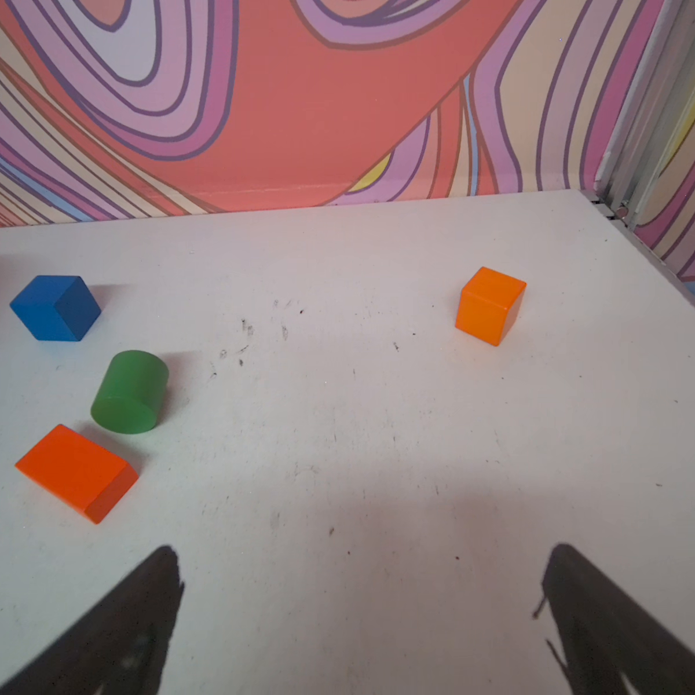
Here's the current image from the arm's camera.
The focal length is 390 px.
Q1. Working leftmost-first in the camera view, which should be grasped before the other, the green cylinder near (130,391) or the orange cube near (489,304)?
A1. The green cylinder.

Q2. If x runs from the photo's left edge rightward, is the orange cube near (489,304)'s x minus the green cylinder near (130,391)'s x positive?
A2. Yes.

